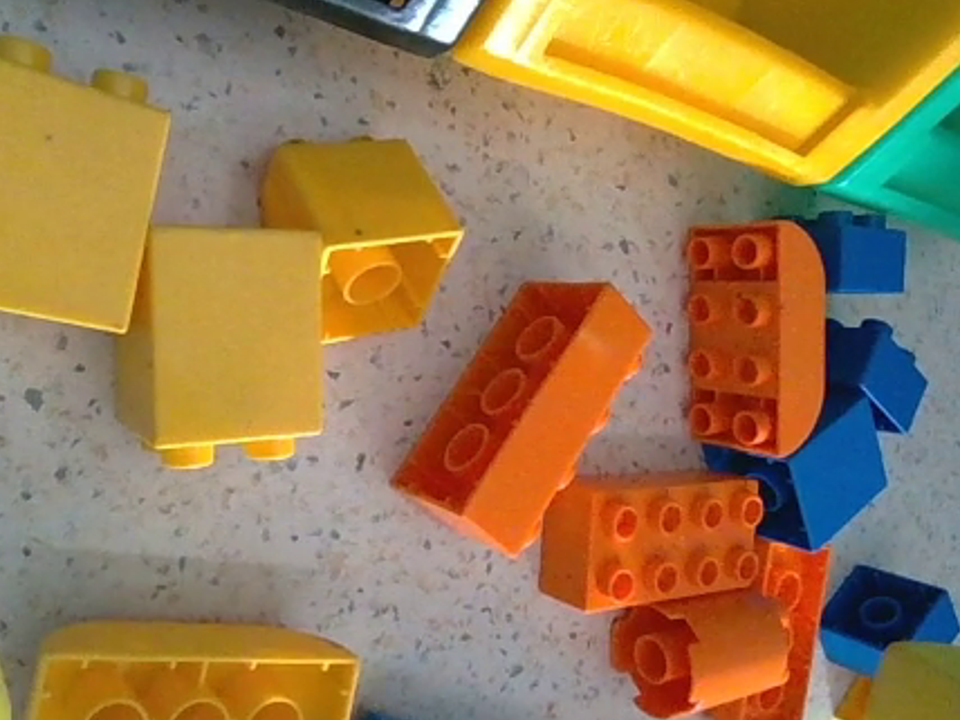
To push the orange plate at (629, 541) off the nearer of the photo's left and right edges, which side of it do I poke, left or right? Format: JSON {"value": "left"}
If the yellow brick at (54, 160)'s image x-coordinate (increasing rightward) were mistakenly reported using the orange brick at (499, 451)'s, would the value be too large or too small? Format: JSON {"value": "too large"}
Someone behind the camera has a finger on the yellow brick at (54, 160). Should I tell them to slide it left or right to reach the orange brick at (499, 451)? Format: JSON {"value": "right"}
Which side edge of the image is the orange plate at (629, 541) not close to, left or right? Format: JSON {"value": "left"}
